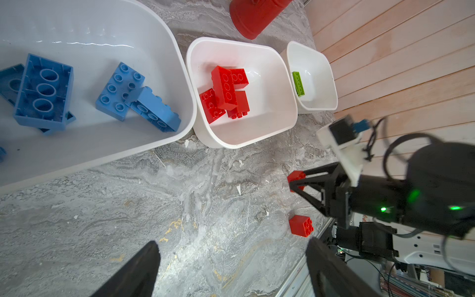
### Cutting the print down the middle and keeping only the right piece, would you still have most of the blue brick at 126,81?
no

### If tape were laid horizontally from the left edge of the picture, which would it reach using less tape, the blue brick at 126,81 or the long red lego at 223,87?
the blue brick

